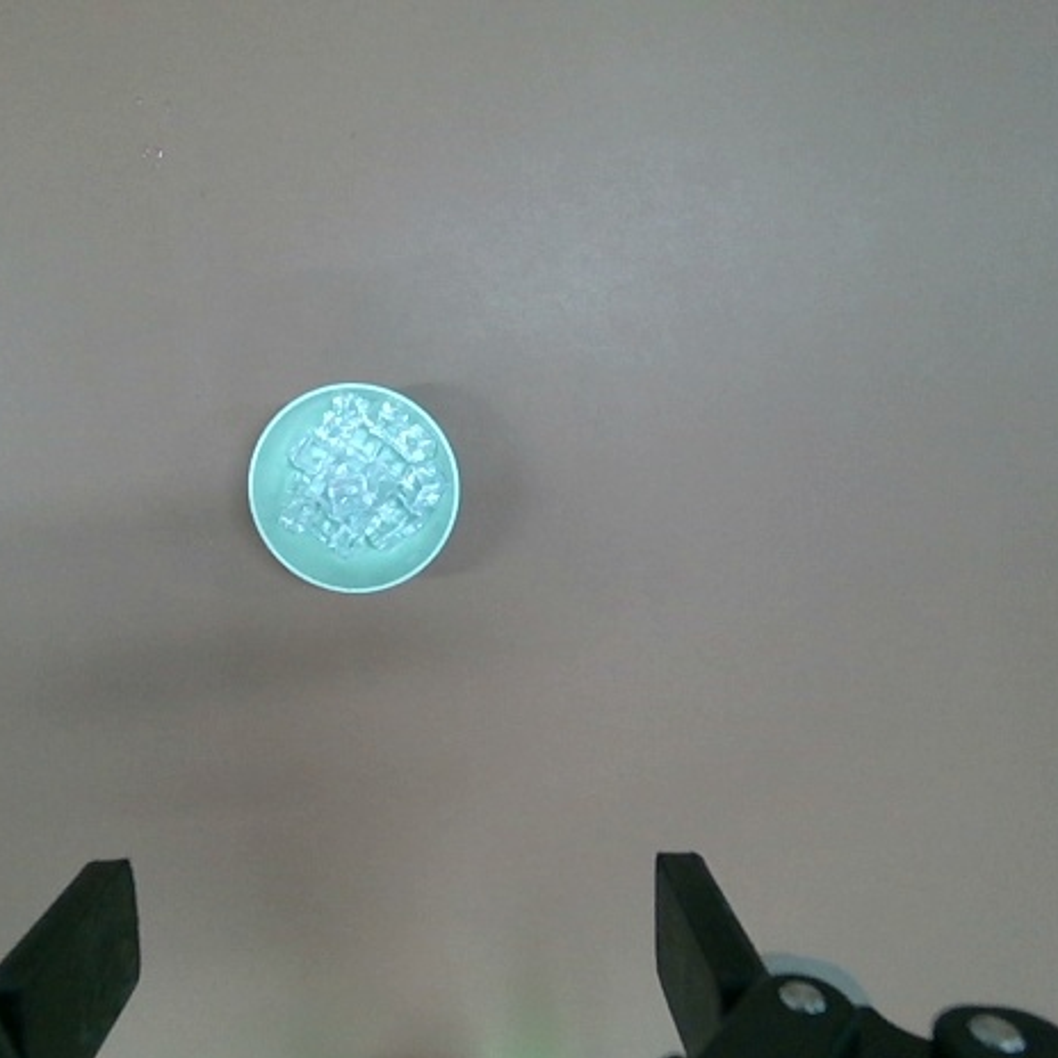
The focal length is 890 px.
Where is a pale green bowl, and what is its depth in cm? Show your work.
Position in the image: (370, 571)
Opposite edges: (249, 487), (459, 487)
Apparent size = 459 - 249 = 210 px
Actual size ≈ 13.5 cm
Distance from the camera = focal length × actual size / apparent size = 890 × 13.5 / 210 = 57.2 cm
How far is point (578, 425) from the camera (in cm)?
60.1
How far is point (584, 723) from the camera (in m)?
0.647
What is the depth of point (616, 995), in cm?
69.7
